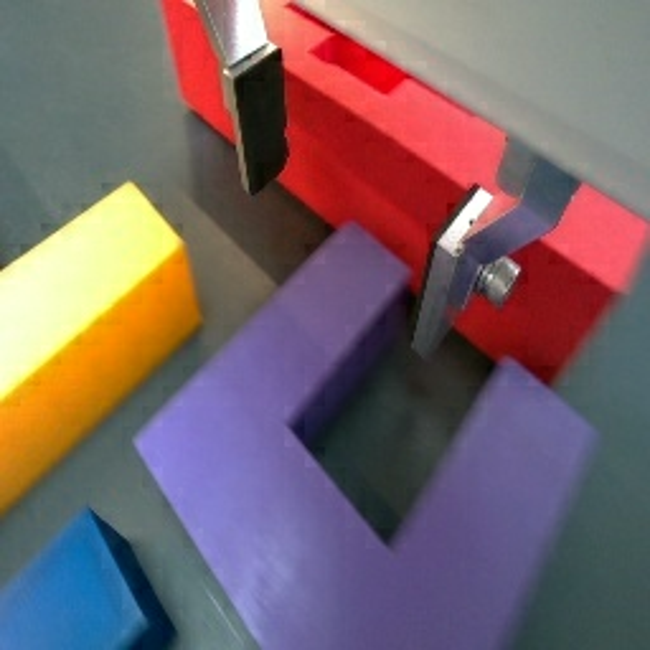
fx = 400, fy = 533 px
the spot at pixel (x=272, y=595) to the spot at pixel (x=120, y=542) straight line (millimetres): 54
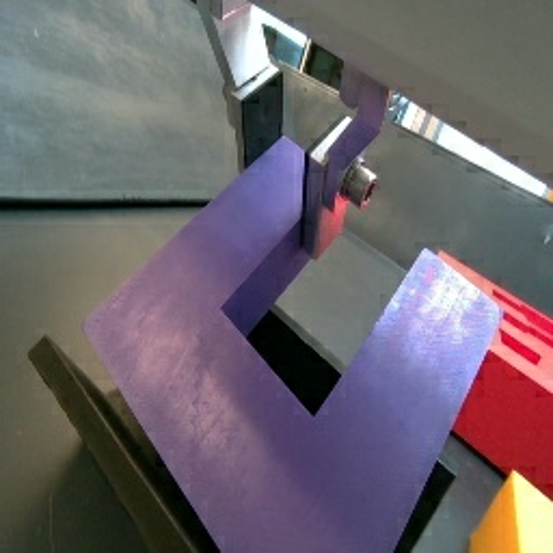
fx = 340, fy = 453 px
the spot at pixel (x=115, y=335) to the spot at pixel (x=171, y=489) straight line (millimetres): 63
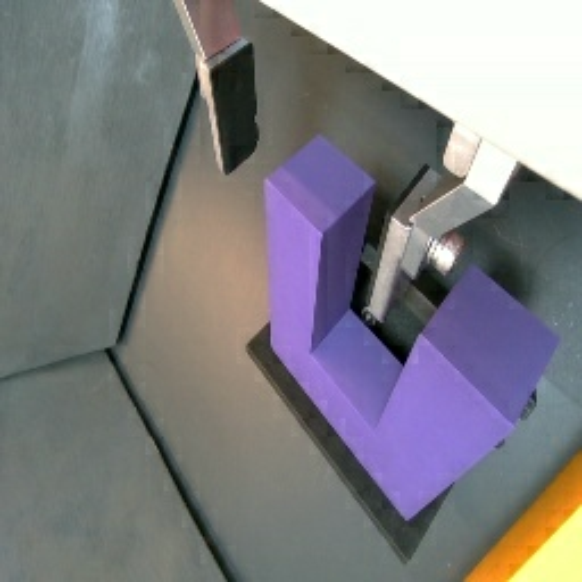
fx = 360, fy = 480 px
the spot at pixel (x=560, y=276) to the spot at pixel (x=378, y=455) straight line (millimetres): 103
